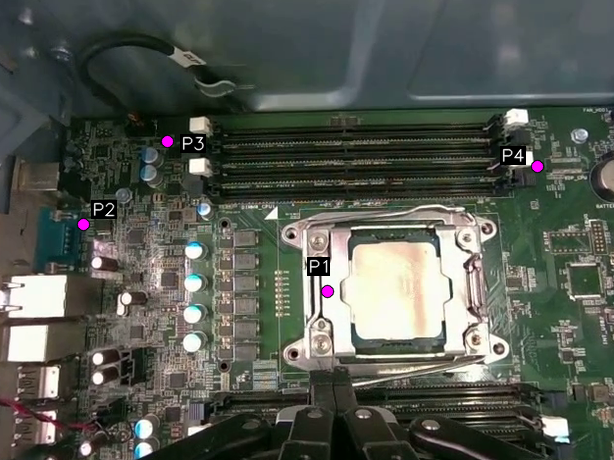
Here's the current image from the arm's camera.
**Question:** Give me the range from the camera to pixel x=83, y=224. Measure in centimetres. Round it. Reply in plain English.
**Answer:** It's 19 cm away.

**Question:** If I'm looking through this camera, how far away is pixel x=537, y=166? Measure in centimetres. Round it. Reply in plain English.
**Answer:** 19 cm or so.

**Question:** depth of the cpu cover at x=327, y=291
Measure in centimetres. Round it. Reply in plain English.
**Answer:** Somewhere near 18 cm.

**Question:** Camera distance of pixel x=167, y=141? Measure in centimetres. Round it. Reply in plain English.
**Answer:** Maybe 19 cm.

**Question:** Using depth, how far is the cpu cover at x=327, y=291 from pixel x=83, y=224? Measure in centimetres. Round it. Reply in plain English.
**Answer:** That's roughly 12 cm.

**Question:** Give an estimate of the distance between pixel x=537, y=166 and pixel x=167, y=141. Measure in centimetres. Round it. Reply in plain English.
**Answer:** Around 18 cm, point to point.

